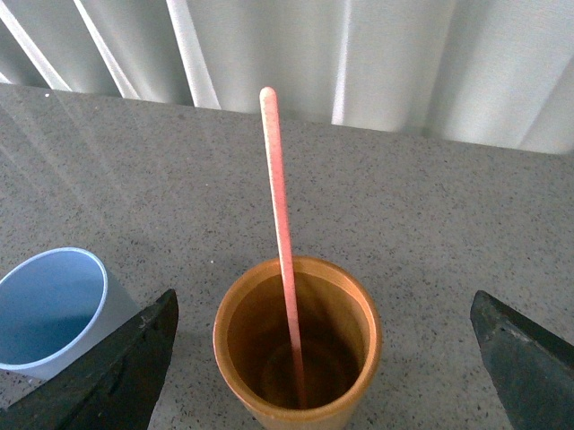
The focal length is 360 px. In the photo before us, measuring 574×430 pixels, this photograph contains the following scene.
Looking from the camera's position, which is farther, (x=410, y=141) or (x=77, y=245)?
(x=410, y=141)

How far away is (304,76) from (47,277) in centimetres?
36.4

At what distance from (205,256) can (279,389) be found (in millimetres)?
146

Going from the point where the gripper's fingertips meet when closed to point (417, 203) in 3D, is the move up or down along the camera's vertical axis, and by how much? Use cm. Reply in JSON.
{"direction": "up", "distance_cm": 3.9}

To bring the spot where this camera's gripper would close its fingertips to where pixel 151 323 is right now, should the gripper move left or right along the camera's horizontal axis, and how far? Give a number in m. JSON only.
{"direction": "left", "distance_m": 0.039}

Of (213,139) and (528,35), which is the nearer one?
(528,35)

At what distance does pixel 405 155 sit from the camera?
42.1 cm

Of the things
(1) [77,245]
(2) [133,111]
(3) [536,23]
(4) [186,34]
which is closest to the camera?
(3) [536,23]

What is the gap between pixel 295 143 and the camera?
1.465 feet

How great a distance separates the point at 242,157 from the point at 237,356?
0.290 metres

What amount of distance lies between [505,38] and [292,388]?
0.368 meters

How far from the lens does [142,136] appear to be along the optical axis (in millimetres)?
479

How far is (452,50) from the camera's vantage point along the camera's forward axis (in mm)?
375

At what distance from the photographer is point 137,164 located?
0.447 m

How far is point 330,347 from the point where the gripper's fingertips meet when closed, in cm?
19.0

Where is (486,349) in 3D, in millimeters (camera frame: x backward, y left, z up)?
(-92, -52, -34)

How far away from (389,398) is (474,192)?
23.5cm

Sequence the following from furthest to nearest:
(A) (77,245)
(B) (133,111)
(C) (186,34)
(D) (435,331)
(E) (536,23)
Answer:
(B) (133,111)
(C) (186,34)
(A) (77,245)
(E) (536,23)
(D) (435,331)

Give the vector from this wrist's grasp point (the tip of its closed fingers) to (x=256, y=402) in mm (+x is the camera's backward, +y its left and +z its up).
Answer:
(-53, 21, -57)

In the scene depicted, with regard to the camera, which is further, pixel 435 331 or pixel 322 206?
pixel 322 206

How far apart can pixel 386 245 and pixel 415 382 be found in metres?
0.124

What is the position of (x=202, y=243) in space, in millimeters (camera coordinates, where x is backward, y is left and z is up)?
(-365, 87, -24)

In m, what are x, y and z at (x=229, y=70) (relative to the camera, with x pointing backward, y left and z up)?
(-0.445, 0.073, 0.187)

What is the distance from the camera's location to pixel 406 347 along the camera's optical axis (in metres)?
0.287

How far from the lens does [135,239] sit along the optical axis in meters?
0.375

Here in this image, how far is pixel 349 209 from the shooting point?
37.8 cm

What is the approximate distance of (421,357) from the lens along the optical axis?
0.281 meters
